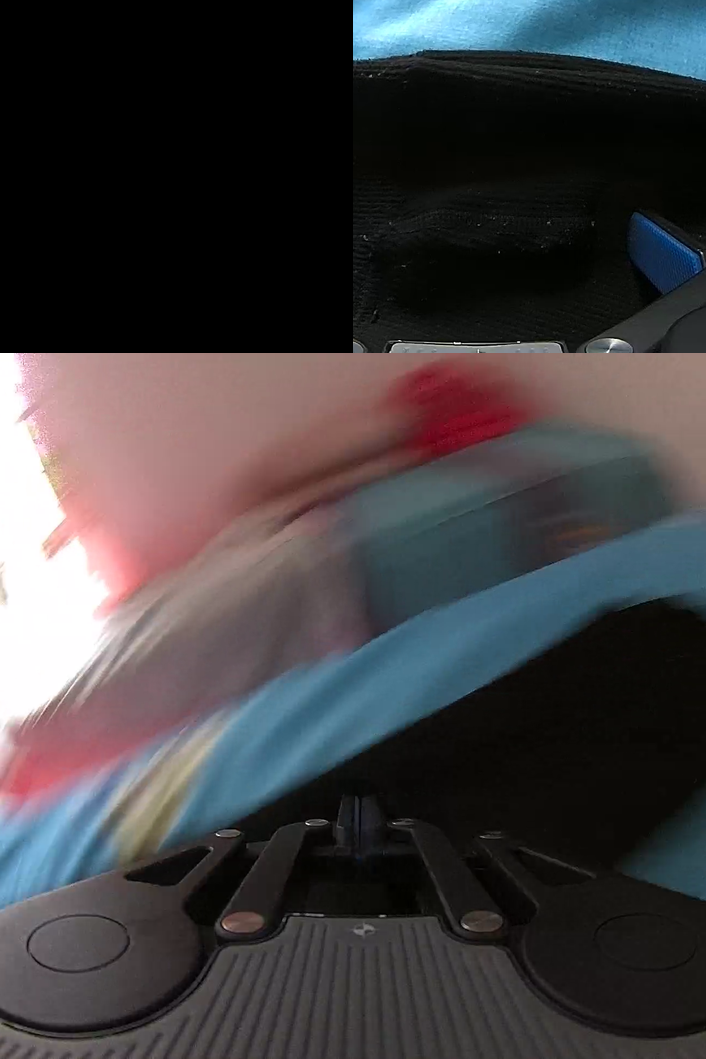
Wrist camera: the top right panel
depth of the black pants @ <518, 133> Roughly 0.148 meters.
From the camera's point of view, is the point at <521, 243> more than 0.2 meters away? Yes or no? no
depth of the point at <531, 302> 0.141 meters or so.
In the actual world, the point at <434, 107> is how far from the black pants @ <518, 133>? Somewhere around 0.028 meters.
